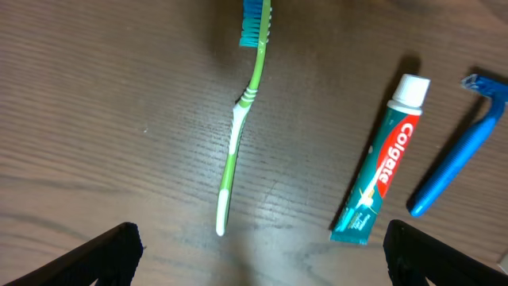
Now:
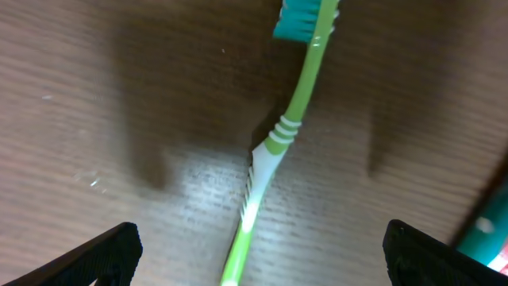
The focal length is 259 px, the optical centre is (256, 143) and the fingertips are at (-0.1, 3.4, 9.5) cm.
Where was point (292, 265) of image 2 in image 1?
[263, 183]
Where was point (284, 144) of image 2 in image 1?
[249, 102]
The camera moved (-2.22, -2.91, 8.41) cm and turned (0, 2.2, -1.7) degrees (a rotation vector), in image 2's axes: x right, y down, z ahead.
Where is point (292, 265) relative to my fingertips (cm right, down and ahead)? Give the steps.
Same point in image 1: (263, 183)
Lens distortion: small
Without the rotation = (263, 183) rotated by (0, -2.2, 1.7) degrees = (252, 183)
Parallax in y = 183 - 265 = -82 px
Pixels from centre = 183 - 143 = 40 px
Depth = (focal length · move down - pixels from centre · move ahead) / parallax = (259 · (-2.91) - 40 · 8.41) / (-82) = (-753.69 - 336.4) / (-82) = -1090.09 / (-82) = 13.3 cm
Right of the camera = (x - centre x) · depth / focal length = (292 - 256) · 13.3 / 259 = 1.8 cm
Down from the camera = (y - centre y) · depth / focal length = (265 - 143) · 13.3 / 259 = 6.3 cm
From the fingertips = (right, down, depth) - fingertips = (1.8, 6.3, 13.3) - (-0.1, 3.4, 9.5) = (1.9, 2.9, 3.8) cm
If I closed now, would that point be between the fingertips? no
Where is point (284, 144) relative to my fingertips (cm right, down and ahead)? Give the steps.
Same point in image 1: (249, 102)
Lens distortion: small
Without the rotation = (249, 102) rotated by (0, -2.2, 1.7) degrees = (240, 102)
Parallax in x = 240 - 284 = -44 px
Pixels from centre = 240 - 256 = -16 px
Depth = (focal length · move right - pixels from centre · move ahead) / parallax = (259 · (-2.22) - (-16) · 8.41) / (-44) = (-574.98 - (-134.56)) / (-44) = -440.42 / (-44) = 10.0 cm
Right of the camera = (x - centre x) · depth / focal length = (284 - 256) · 10.0 / 259 = 1.1 cm
Down from the camera = (y - centre y) · depth / focal length = (144 - 143) · 10.0 / 259 = 0.0 cm
From the fingertips = (right, down, depth) - fingertips = (1.1, 0.0, 10.0) - (-0.1, 3.4, 9.5) = (1.2, -3.4, 0.5) cm
If I closed now, would that point be between the fingertips? no
